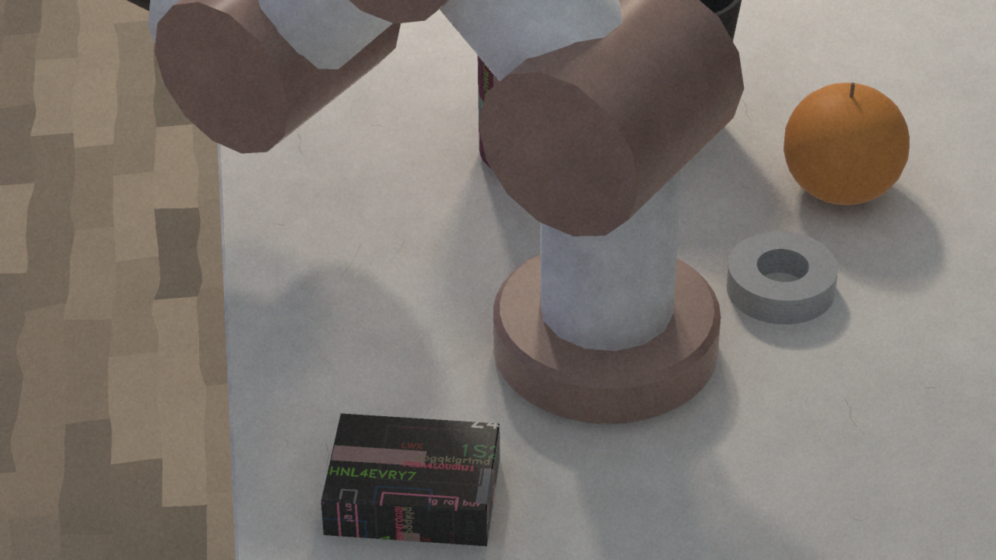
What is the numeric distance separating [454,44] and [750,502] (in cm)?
48.7

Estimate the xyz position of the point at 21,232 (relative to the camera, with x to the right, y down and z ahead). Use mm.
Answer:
(-523, -53, 2560)

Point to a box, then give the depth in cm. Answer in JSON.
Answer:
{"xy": [412, 480], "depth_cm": 127.6}

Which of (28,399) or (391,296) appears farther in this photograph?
(28,399)

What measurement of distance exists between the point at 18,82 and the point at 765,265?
1.541 m

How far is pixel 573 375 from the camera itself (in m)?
1.331

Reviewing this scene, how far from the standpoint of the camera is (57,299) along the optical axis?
2471 millimetres

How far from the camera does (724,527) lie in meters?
1.285

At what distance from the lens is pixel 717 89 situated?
1272 mm

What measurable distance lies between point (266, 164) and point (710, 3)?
1.029ft

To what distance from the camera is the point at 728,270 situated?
142.9 centimetres

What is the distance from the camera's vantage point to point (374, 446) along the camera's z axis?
4.255ft

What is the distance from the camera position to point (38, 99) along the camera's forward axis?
2.754 m

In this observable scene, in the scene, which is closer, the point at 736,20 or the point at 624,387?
the point at 624,387

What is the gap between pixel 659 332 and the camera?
1.356m

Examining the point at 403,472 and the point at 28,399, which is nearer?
the point at 403,472

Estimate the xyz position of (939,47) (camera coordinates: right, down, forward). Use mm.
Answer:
(311, -164, 1644)

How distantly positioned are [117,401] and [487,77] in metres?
0.974
